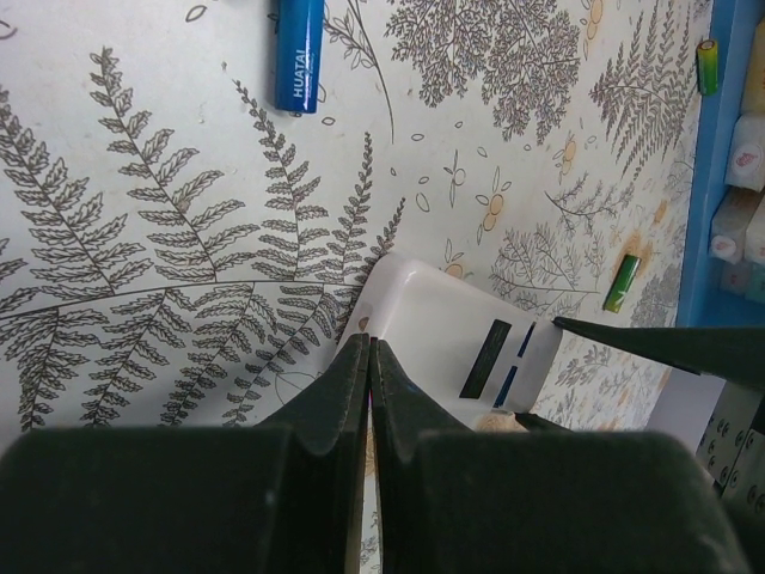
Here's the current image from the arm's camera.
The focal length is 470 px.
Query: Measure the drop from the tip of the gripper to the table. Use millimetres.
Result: 16 mm.
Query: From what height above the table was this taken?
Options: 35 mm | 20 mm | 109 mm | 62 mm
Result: 109 mm
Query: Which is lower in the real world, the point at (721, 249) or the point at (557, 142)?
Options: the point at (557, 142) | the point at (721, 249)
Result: the point at (557, 142)
